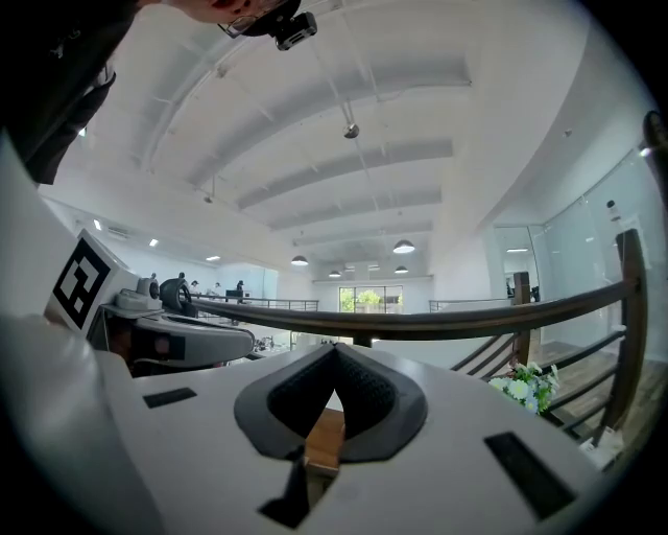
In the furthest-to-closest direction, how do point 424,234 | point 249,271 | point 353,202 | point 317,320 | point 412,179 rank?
1. point 249,271
2. point 424,234
3. point 353,202
4. point 412,179
5. point 317,320

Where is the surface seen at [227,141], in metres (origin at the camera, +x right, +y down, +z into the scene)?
(-1.966, -2.276, 2.059)

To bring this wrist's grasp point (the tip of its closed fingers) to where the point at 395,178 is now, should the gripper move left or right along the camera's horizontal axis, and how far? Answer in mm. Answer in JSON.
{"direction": "right", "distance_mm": 1305}

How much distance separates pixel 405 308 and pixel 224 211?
705.5cm

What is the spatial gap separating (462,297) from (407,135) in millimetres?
3596

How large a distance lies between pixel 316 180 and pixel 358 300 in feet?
14.313

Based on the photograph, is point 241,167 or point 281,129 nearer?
point 281,129

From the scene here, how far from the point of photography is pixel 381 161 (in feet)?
8.815

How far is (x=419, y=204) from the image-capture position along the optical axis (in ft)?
11.984

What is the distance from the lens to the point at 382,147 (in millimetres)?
2422

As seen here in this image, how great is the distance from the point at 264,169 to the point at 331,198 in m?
1.775

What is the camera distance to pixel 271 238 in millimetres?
5562

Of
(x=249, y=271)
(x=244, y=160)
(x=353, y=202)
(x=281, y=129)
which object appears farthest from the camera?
(x=249, y=271)

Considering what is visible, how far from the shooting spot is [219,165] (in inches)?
97.19

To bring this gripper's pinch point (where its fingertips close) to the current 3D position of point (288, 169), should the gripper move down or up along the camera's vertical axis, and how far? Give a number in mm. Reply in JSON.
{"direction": "up", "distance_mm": 2168}

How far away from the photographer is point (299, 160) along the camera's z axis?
9.119 feet

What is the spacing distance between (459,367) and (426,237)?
187.51 inches

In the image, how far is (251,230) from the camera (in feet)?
16.277

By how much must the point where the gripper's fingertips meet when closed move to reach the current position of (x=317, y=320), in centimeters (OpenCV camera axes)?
(-5.5, 12.3, 41.1)

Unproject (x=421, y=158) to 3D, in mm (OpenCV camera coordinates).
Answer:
(1607, -2081, 2443)

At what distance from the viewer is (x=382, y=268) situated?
6.043 m

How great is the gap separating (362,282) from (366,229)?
6.560ft

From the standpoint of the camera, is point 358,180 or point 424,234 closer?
point 358,180

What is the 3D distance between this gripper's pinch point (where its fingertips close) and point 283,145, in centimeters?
336.0

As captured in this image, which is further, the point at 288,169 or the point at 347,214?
the point at 347,214

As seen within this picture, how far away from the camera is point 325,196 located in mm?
3920

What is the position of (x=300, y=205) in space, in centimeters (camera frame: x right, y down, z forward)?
(-102.8, -178.0, 426.3)
